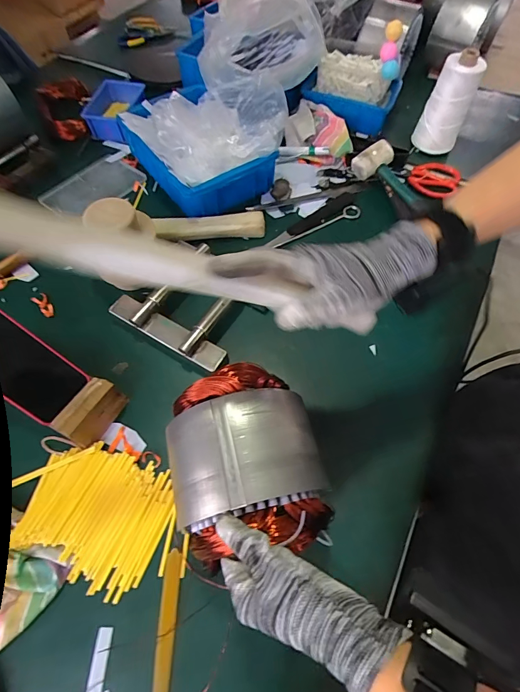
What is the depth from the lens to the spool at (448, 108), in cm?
75.2
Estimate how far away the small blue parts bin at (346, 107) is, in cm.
80.9
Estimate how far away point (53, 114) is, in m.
0.784
